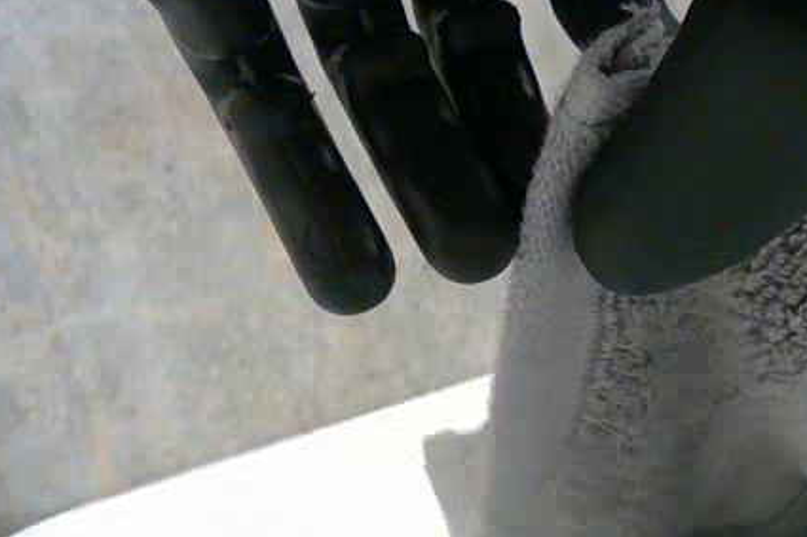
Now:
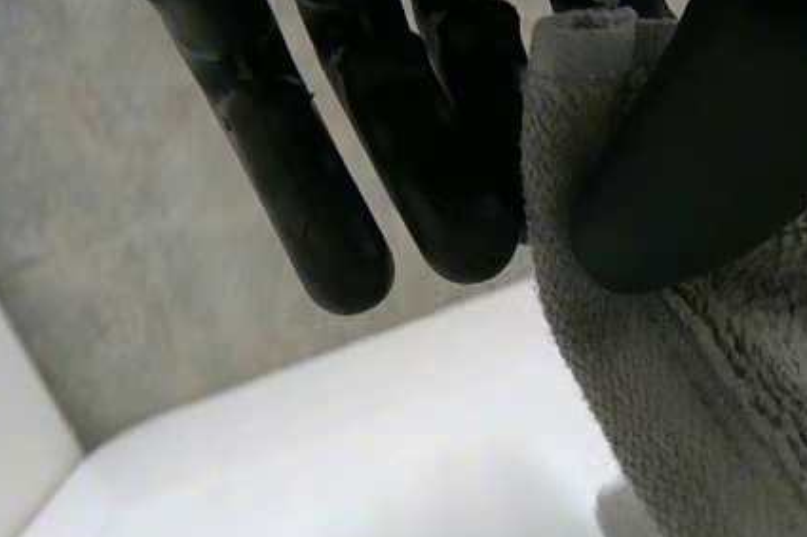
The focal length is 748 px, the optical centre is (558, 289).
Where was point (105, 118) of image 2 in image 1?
[50, 211]
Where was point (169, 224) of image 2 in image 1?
[102, 316]
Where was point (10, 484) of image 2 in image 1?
out of view
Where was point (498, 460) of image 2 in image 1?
out of view
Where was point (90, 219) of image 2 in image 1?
[22, 307]
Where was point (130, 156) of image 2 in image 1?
[70, 248]
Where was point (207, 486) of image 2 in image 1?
out of view
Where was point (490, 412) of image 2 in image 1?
[397, 518]
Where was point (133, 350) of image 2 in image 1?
[50, 441]
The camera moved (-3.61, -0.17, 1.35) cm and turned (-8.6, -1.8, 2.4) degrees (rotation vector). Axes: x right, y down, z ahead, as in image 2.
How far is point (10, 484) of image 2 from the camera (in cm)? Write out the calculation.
In image 1: out of view, so can't triangulate
Depth by eye ≈ 44.6 cm
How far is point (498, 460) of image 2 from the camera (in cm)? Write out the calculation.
In image 1: out of view, so can't triangulate
Depth by eye ≈ 39.3 cm
